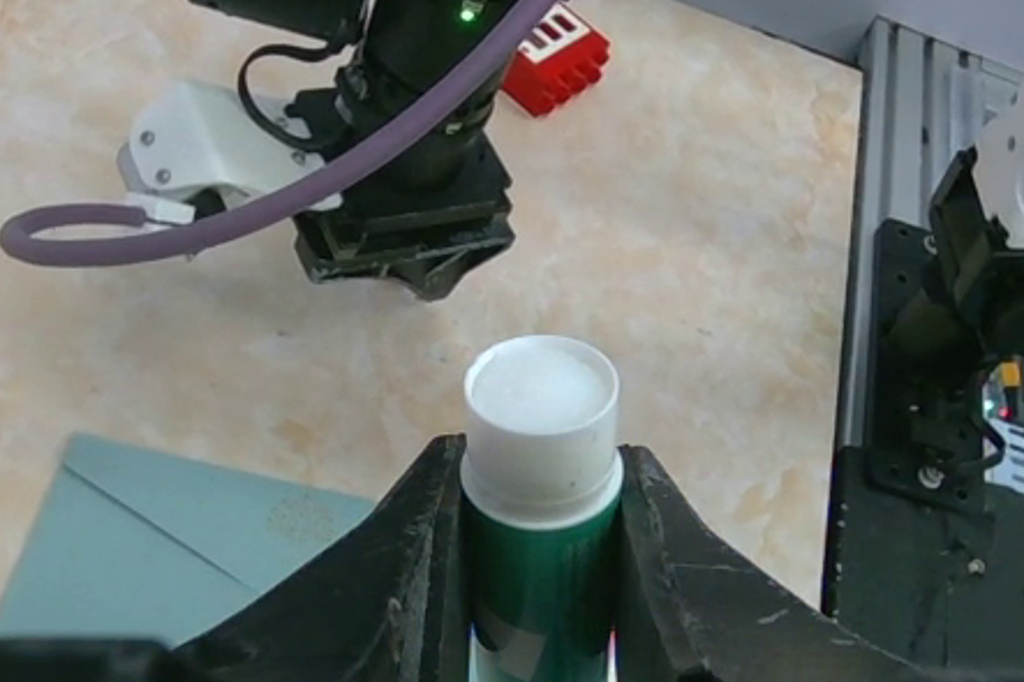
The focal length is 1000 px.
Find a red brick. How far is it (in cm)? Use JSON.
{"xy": [555, 61], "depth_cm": 62.5}
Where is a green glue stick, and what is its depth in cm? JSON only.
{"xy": [542, 574], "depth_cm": 11.8}
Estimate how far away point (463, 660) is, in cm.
12.9
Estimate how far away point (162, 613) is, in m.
0.428
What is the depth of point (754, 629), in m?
0.082
